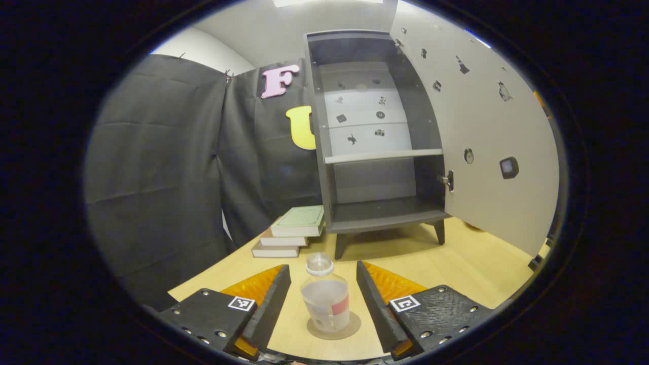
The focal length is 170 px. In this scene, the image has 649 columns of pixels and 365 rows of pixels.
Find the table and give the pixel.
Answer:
(456, 263)

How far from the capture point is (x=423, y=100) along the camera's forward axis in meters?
0.436

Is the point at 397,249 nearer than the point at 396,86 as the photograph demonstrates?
Yes

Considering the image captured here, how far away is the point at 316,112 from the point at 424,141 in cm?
43.3

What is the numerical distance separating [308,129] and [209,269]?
0.967m

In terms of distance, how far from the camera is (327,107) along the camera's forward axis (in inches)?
28.86

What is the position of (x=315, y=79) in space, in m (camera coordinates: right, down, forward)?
(-0.030, -0.432, 0.472)

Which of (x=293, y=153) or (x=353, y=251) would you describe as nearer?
(x=353, y=251)

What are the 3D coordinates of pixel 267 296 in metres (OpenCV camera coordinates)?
(-0.040, 0.091, 0.084)

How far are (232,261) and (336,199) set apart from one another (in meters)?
0.529

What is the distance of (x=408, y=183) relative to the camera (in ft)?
2.253

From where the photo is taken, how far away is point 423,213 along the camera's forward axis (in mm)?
434

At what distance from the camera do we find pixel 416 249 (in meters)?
0.444

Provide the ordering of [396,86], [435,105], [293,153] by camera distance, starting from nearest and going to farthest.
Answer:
1. [435,105]
2. [396,86]
3. [293,153]

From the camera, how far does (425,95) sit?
0.404 metres

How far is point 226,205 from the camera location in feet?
3.290

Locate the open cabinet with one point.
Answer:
(378, 152)

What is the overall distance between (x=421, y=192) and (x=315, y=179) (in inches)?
23.75

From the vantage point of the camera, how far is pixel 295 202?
99.8 centimetres
